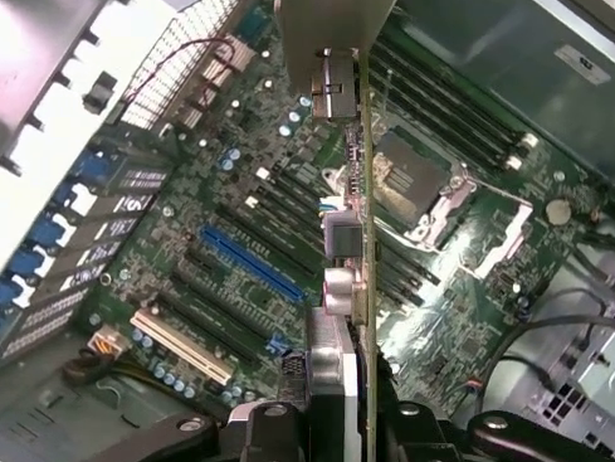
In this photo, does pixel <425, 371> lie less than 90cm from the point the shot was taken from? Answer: yep
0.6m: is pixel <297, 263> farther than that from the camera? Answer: nope
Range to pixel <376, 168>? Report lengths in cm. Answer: 37.2cm
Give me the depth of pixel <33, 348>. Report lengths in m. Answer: 0.330m
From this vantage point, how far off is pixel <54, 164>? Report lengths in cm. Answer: 22.3cm
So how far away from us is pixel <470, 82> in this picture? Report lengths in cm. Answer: 36.9cm
